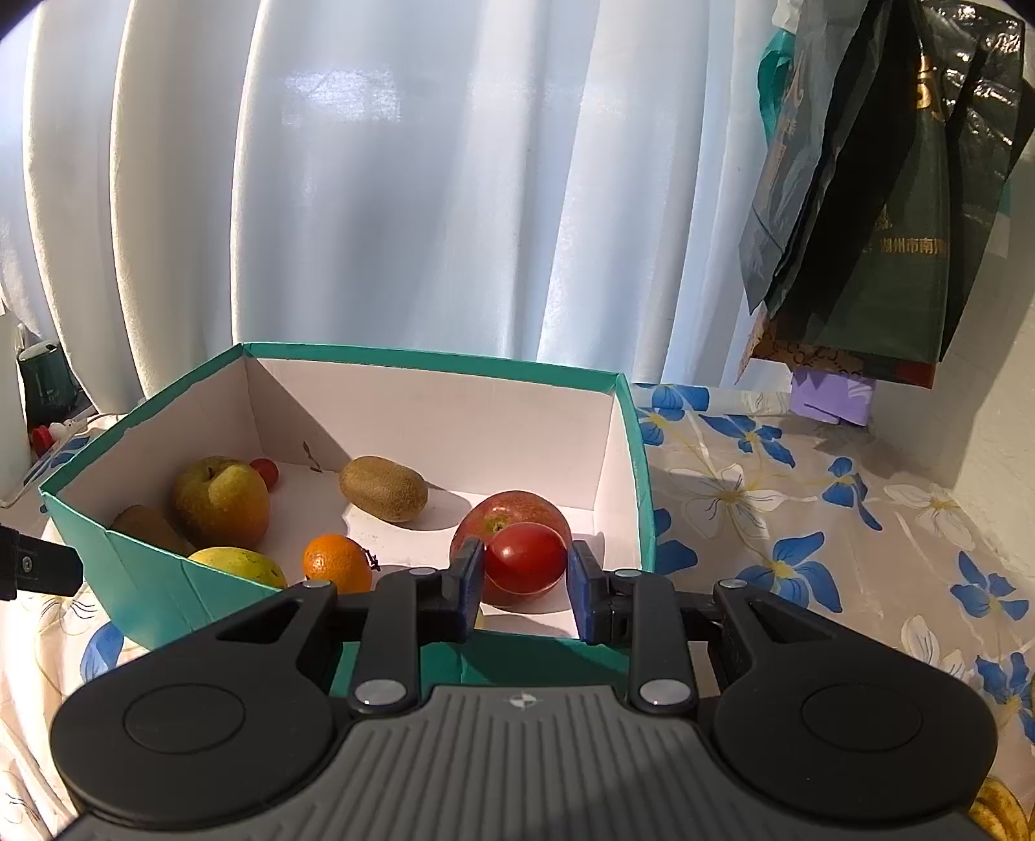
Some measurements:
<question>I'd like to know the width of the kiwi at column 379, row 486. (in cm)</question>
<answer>3.8</answer>
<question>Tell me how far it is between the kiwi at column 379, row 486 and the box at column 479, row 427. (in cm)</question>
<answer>7.7</answer>
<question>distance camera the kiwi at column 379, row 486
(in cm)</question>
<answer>30.2</answer>
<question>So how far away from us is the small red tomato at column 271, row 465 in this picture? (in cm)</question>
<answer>33.1</answer>
